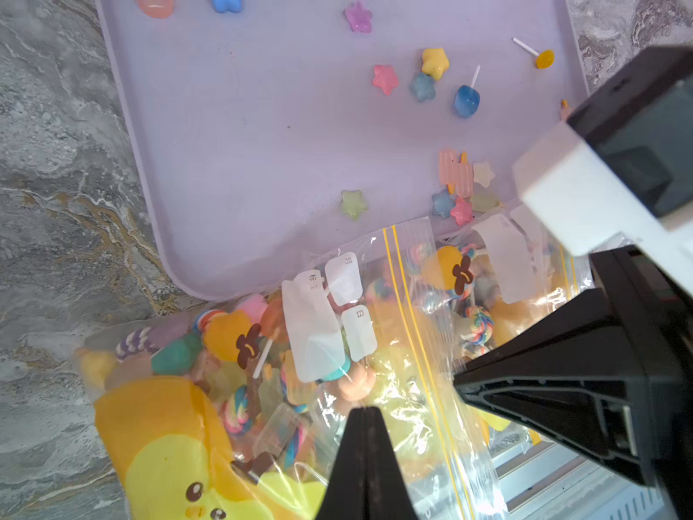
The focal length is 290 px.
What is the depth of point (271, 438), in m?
0.15
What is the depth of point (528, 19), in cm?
27.7
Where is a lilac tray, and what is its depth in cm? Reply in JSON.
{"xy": [263, 125], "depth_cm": 20.2}
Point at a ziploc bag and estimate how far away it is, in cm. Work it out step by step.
Location: (231, 387)
Opposite edges: (113, 462), (451, 370)
Apparent size = sqrt((451 - 113)^2 + (462 - 370)^2) = 350 px
Physical size: about 17.5 cm
Depth = focal length * physical size / apparent size = 290 * 17.5 / 350 = 14.5 cm
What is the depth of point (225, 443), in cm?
14.7
